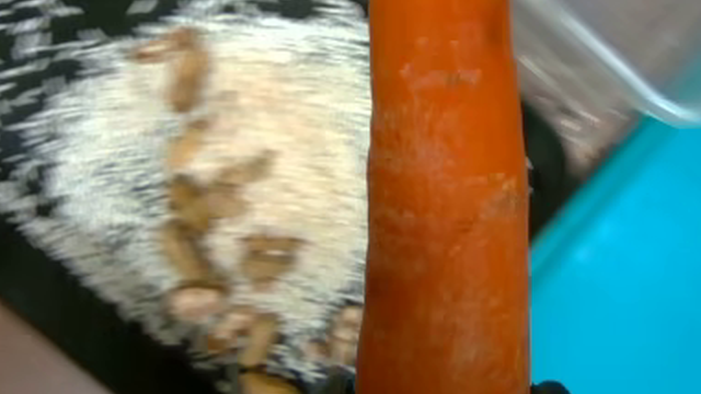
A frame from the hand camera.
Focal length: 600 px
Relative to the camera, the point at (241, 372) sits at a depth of 271 millimetres.
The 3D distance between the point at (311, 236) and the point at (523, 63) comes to 119 millimetres.
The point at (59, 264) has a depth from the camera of 277 millimetres.
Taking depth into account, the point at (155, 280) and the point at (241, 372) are 54 millimetres apart.
